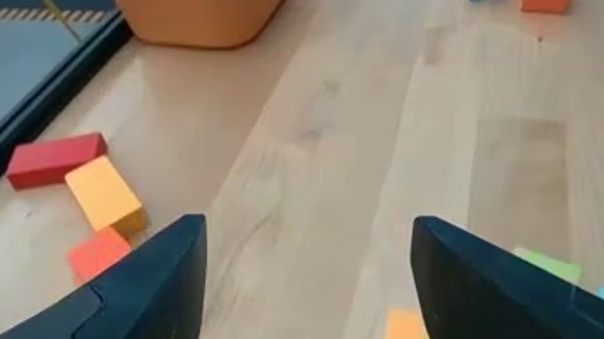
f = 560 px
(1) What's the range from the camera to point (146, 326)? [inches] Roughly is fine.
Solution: 3 inches.
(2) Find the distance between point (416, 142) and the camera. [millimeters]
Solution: 341 millimeters.
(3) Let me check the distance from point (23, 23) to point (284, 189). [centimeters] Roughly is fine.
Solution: 256 centimeters.
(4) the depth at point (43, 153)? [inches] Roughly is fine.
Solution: 14 inches.
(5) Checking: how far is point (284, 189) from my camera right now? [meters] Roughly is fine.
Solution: 0.33 meters.
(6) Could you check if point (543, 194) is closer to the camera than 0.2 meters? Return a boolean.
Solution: False
